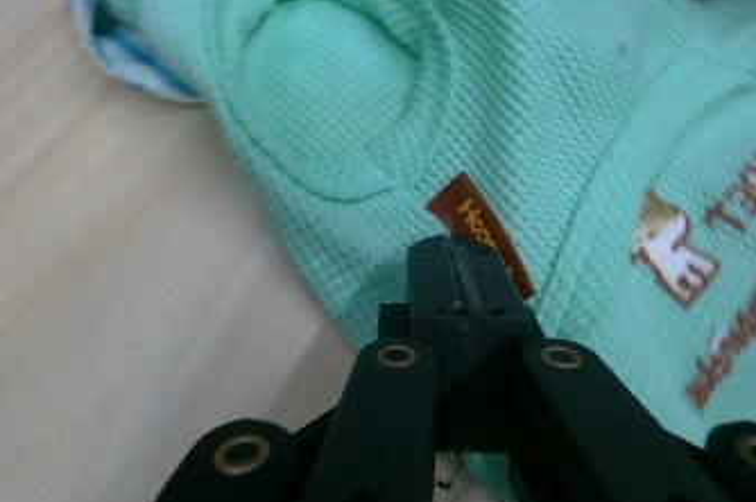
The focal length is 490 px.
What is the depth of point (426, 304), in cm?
7.9
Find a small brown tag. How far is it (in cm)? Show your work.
Pixel: (460, 206)
Opposite edges: (444, 188), (524, 268)
Apparent span = √((524 - 444)² + (268 - 188)²) = 113 px
Real span ≈ 2.2 cm
Distance = focal length · real span / apparent span = 490 · 2.2 / 113 = 9.5 cm
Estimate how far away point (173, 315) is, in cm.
11.0
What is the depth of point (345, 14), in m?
0.121
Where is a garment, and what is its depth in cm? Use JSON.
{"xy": [657, 118], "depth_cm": 11.3}
